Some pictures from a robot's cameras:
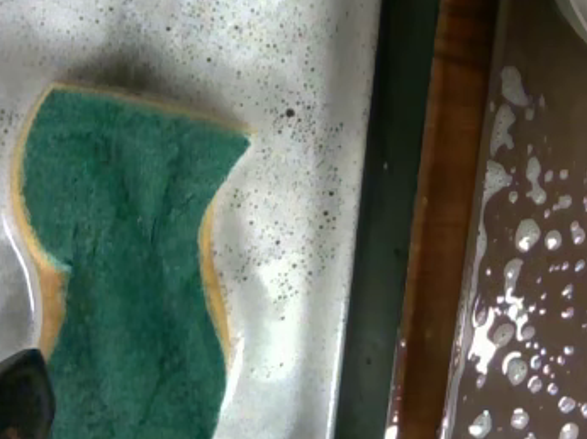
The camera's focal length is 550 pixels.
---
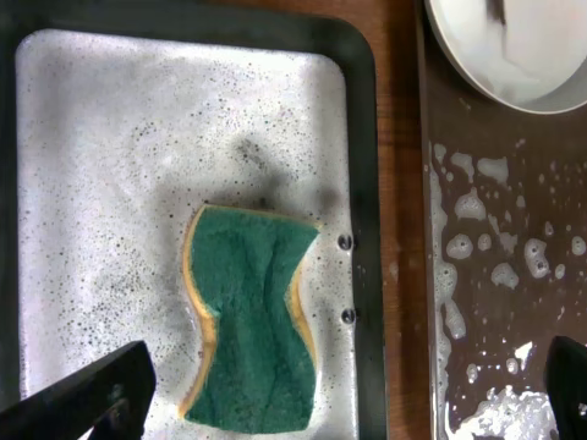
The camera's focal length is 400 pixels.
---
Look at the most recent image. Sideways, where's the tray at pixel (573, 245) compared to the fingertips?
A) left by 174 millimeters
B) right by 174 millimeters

B)

